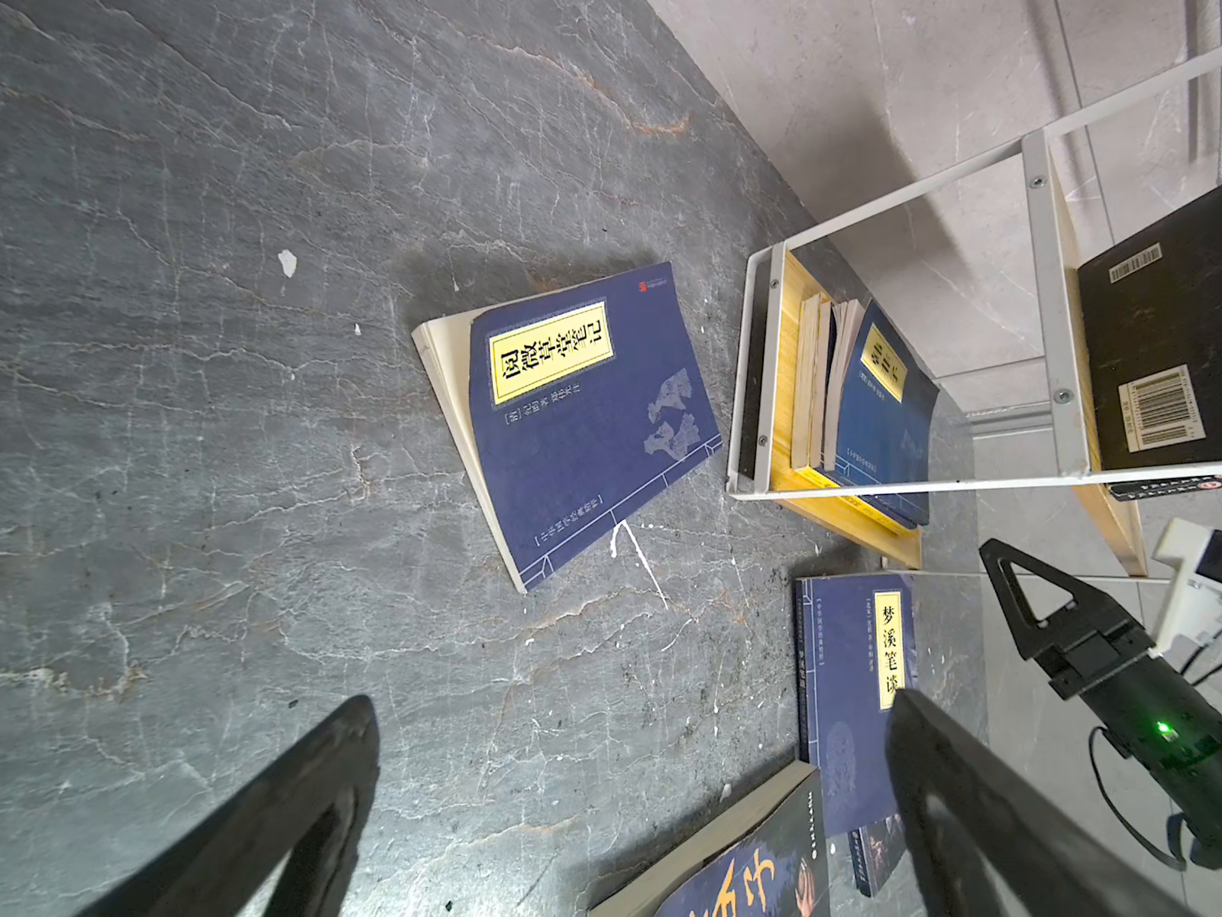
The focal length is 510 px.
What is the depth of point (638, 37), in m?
0.39
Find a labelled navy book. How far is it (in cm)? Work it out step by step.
Position in the image: (567, 380)
Opposite edges: (539, 295), (628, 516)
Apparent span = √((628 - 539)² + (516 - 295)²) = 238 px
Real span ≈ 12.9 cm
Depth = focal length · real span / apparent span = 510 · 12.9 / 238 = 27.6 cm
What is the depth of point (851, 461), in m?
0.39
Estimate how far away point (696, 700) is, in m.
0.34
